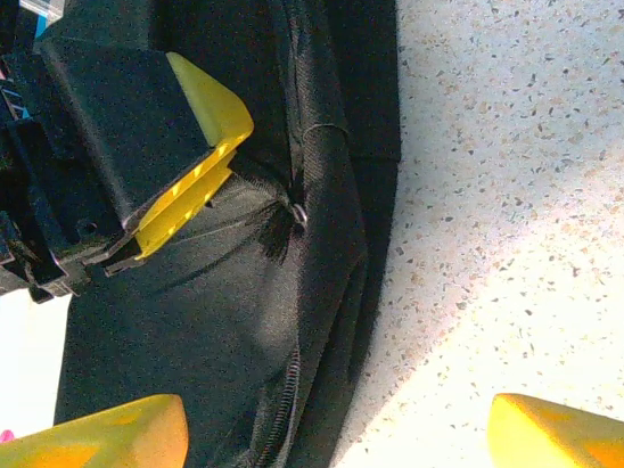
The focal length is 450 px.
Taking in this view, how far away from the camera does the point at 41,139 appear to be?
135 mm

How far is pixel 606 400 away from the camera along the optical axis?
0.487 feet

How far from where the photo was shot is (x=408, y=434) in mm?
195

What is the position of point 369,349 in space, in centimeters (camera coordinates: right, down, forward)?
(2.8, 5.6, 21.5)

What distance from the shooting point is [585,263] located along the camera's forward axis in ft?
0.525

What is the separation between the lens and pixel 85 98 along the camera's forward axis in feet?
0.438

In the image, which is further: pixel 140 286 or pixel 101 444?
pixel 140 286

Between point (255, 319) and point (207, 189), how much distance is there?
3.64 inches

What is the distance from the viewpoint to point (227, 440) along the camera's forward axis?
24.8cm

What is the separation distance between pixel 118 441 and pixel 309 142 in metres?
0.129

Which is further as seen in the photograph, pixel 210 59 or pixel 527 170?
pixel 210 59

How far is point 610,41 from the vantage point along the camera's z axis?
0.167 metres

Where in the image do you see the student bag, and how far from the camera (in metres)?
(226,317), 0.261 metres

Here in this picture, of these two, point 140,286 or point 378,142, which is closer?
point 378,142

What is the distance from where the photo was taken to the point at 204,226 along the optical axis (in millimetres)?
263

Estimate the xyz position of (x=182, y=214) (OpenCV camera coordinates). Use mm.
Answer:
(-52, -8, 182)

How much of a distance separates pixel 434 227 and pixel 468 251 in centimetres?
2.0

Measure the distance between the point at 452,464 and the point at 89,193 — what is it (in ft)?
0.563
